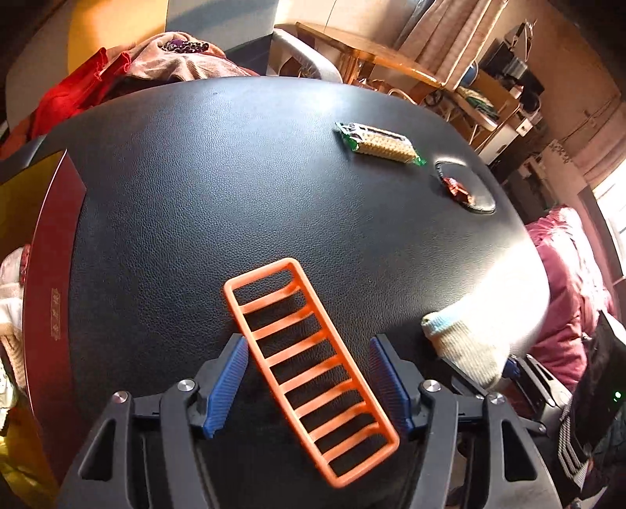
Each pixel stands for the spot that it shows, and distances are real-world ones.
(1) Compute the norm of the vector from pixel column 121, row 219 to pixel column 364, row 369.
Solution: That's roughly 22.4 centimeters.
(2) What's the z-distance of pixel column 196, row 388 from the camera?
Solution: Close to 7.4 centimeters.
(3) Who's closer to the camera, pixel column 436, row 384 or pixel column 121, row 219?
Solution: Pixel column 436, row 384 is in front.
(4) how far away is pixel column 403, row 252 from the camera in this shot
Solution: Depth: 21.1 centimeters.
